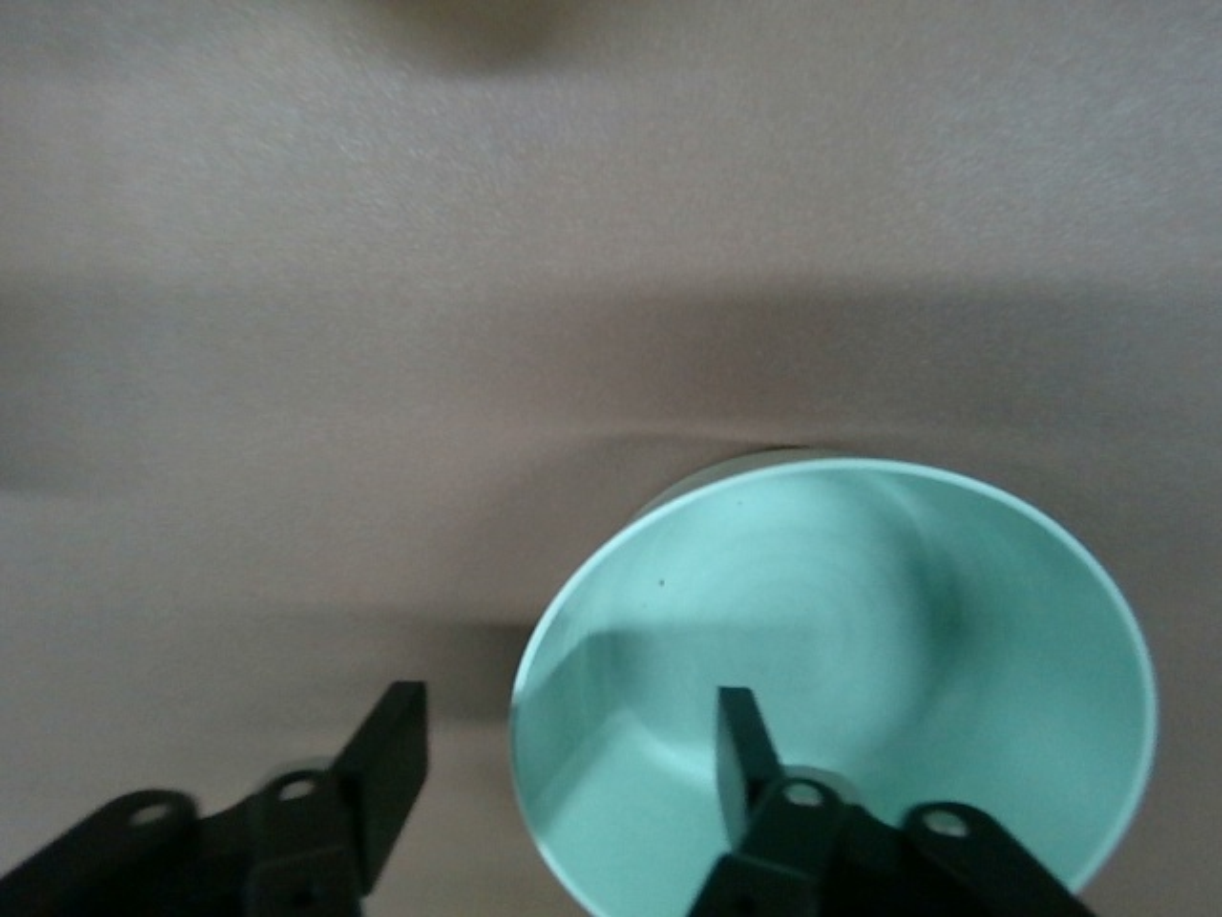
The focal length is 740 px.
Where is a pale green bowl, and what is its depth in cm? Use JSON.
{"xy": [930, 644], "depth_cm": 18.0}
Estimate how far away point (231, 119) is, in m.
0.151
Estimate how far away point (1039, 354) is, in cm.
16.1
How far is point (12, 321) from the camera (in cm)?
16.4
